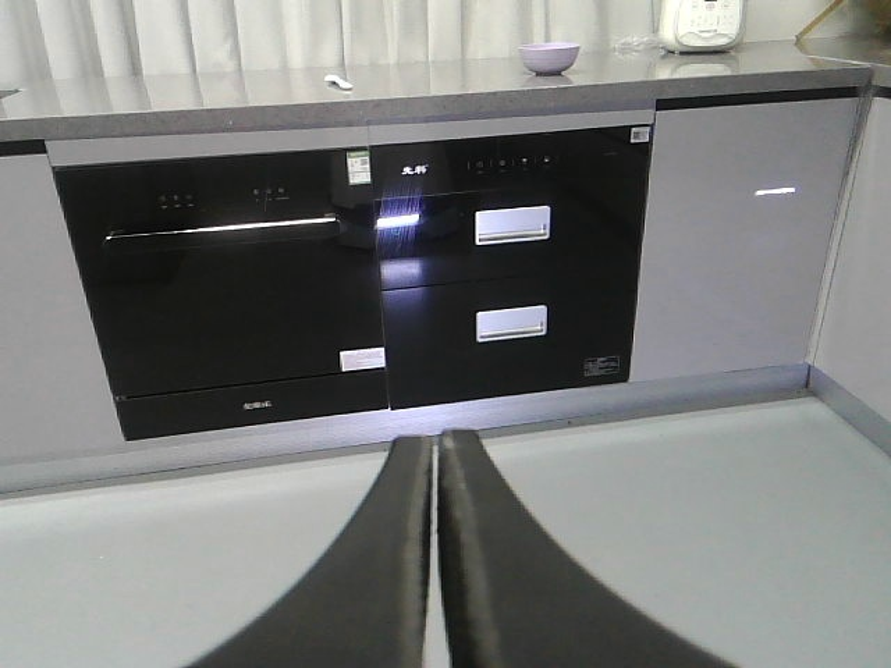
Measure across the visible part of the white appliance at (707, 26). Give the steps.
True size ≈ 19.5 cm
Edges: (659, 26), (742, 26)
Apparent size = 742 - 659 = 83 px
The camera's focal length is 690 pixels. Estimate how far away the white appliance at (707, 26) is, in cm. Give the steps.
Distance = focal length * true size / apparent size = 690 * 19.5 / 83 = 162.1 cm
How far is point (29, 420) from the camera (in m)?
1.47
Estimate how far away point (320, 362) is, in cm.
152.5
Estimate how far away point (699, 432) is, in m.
1.66
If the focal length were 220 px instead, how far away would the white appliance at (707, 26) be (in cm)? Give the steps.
Distance = focal length * true size / apparent size = 220 * 19.5 / 83 = 51.7 cm
